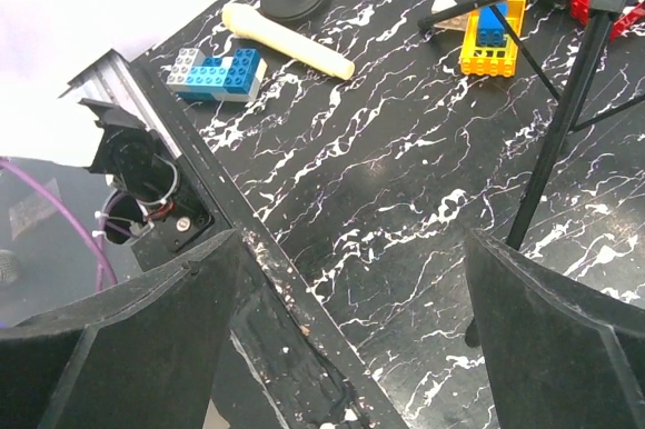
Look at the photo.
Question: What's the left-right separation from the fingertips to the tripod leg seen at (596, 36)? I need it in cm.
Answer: 16.2 centimetres to the right, roughly.

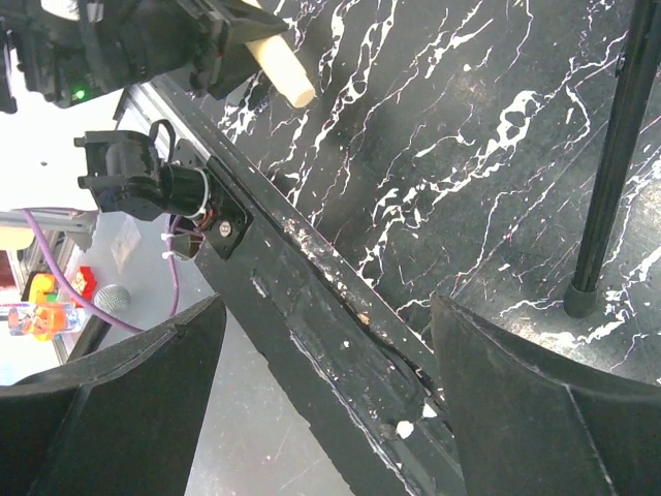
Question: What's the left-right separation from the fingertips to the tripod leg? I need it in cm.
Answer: 12.4 centimetres to the right, roughly.

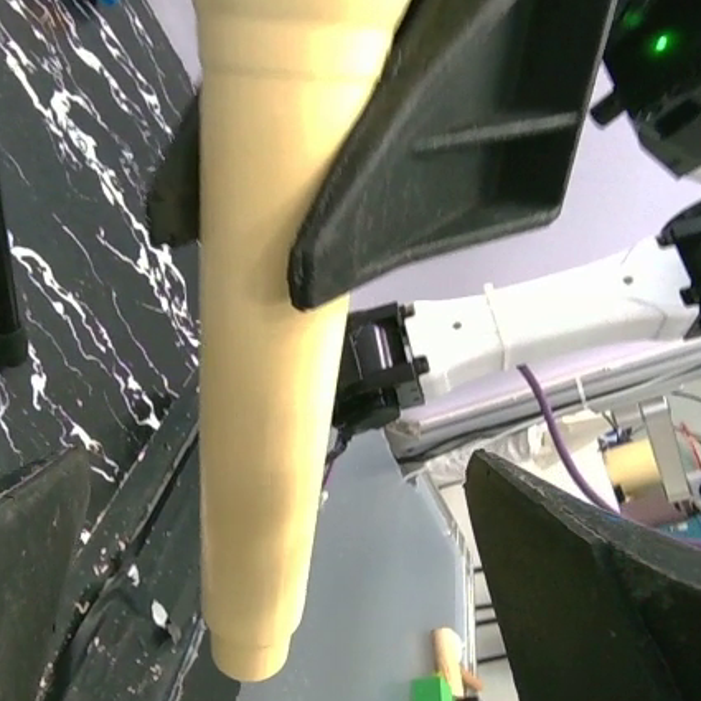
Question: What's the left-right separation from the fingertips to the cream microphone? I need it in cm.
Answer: 0.3 centimetres to the right, roughly.

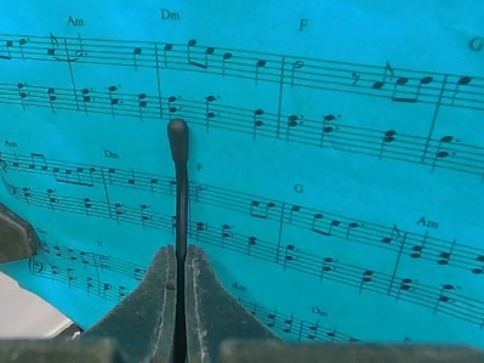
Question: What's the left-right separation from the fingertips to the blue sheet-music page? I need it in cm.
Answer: 4.1 centimetres to the right, roughly.

